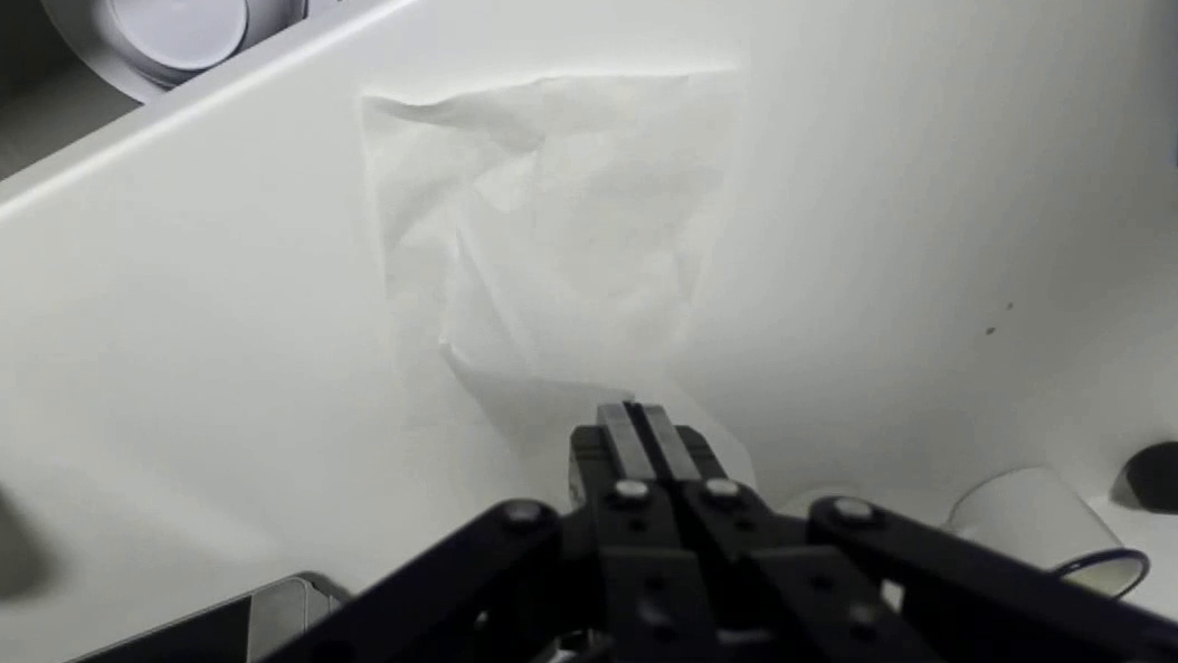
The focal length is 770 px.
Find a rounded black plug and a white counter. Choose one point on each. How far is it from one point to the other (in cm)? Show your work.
Rounded black plug: pixel (1168, 476), depth ≈ 55.1 cm
White counter: pixel (112, 362), depth ≈ 36.4 cm
Difference across the image ≈ 67.5 cm
Depth difference = 55.1 - 36.4 = 18.7 cm
Straight-line distance = sqrt(difference across the image^2 + depth difference^2) = sqrt(67.5^2 + 18.7^2) = 70.0 cm
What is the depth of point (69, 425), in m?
0.386
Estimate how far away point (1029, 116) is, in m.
0.349
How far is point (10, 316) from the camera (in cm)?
33.9
